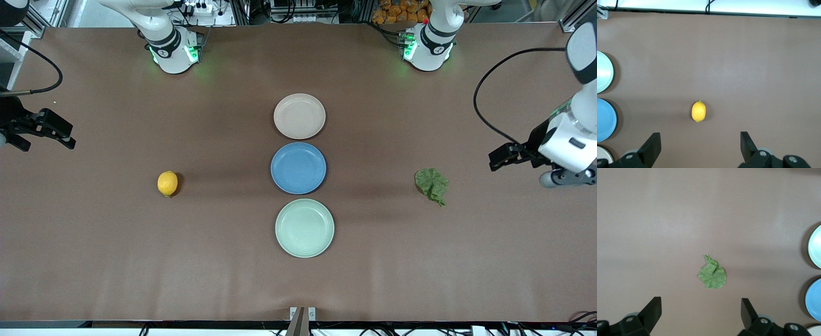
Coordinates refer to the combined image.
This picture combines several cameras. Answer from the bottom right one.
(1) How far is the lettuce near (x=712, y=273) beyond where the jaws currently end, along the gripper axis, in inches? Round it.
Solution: Around 15 in to go.
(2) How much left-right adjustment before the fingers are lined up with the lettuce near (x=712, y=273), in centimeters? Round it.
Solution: Roughly 2 cm right for the lettuce near (x=712, y=273).
